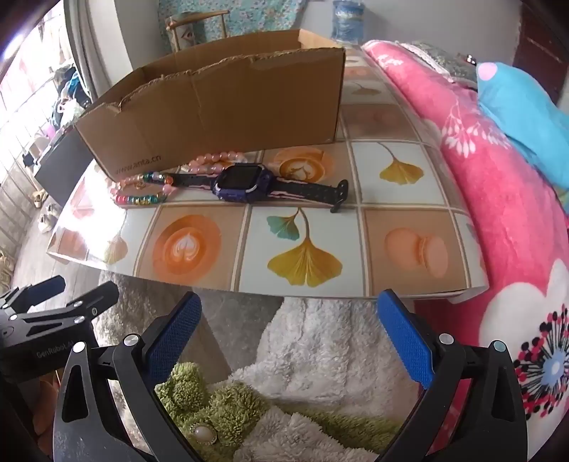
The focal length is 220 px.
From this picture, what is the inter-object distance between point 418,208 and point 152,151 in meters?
0.291

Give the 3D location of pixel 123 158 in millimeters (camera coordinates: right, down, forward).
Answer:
(-204, -91, 195)

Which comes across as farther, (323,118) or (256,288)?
(323,118)

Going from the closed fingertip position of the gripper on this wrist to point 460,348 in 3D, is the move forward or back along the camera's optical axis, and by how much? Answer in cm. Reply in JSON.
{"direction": "back", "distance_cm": 7.6}

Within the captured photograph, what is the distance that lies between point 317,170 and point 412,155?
0.122m

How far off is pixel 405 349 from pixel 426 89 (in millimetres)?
420

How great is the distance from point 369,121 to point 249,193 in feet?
0.638

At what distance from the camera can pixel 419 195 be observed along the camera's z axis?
18.9 cm

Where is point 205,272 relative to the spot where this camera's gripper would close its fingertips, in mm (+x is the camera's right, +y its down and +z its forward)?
(-70, -5, 34)

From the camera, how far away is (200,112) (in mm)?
177

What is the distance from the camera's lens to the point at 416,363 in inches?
2.42

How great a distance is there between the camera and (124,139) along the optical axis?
0.571 feet

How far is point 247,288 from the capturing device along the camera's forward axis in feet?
0.512

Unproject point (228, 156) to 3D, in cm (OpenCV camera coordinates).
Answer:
(-6.9, -8.4, 22.4)

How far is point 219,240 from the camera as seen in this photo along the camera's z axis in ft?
0.582

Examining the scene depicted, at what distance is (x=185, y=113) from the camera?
173 mm

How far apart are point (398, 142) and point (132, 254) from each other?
1.063 feet

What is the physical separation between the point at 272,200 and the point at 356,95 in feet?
0.801

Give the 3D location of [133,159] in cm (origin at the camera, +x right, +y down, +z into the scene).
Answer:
(-19.0, -8.9, 20.2)

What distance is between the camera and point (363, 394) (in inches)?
5.84

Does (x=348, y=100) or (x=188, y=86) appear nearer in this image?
(x=188, y=86)

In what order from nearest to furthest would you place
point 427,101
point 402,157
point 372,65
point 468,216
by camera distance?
point 468,216 → point 402,157 → point 427,101 → point 372,65

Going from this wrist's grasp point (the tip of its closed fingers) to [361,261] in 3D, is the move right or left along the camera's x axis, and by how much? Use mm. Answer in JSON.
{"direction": "right", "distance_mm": 53}

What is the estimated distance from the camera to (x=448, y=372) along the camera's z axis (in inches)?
1.73

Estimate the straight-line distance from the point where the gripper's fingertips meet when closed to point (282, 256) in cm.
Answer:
4.3

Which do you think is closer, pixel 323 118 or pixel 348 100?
pixel 323 118

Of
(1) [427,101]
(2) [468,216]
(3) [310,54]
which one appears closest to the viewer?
(3) [310,54]
